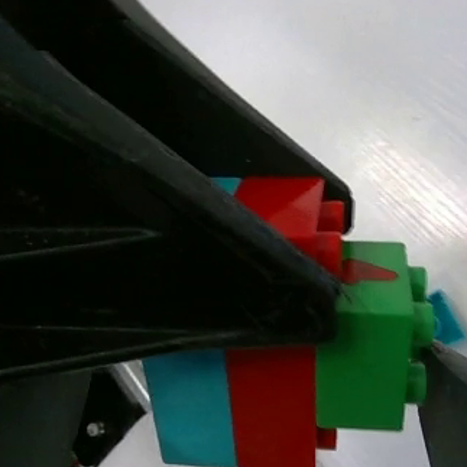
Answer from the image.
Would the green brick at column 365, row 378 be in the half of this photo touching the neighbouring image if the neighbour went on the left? no
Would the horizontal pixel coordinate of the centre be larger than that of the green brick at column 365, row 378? no
